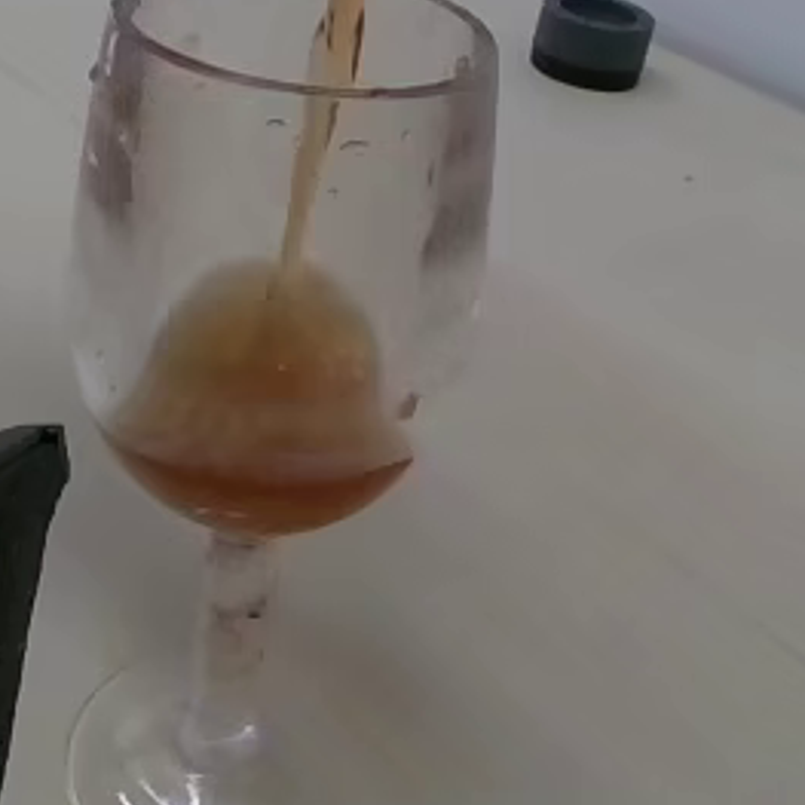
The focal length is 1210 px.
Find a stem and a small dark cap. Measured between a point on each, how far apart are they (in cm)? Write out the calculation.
Stem: pixel (237, 592), depth: about 23.0 cm
Small dark cap: pixel (592, 41), depth: about 64.4 cm
Difference across the image: about 25.9 cm
Depth difference = 64.4 - 23.0 = 41.4 cm
Distance = sqrt(difference across the image^2 + depth difference^2) = sqrt(25.9^2 + 41.4^2) = 48.8 cm
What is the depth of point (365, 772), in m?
0.279
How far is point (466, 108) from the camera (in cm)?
17.0
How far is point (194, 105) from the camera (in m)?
0.158
